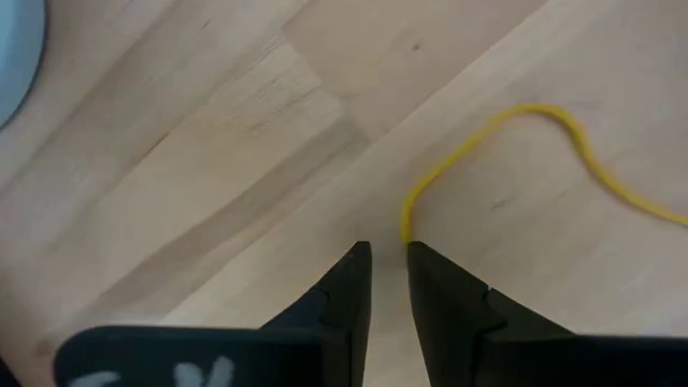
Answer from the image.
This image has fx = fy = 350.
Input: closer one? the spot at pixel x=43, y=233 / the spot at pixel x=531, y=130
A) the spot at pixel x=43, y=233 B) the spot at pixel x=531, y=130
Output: B
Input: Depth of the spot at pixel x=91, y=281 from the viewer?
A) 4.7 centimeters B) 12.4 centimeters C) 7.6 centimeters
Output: B
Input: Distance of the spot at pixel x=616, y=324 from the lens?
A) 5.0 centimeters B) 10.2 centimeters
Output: B
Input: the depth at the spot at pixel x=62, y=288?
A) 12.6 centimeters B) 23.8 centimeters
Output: A
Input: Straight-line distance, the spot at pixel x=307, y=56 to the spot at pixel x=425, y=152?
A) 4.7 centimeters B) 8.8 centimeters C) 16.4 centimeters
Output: A
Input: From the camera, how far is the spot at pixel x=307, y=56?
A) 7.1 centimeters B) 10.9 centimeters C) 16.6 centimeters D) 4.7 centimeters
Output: B
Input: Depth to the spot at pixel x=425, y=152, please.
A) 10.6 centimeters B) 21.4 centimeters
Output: A
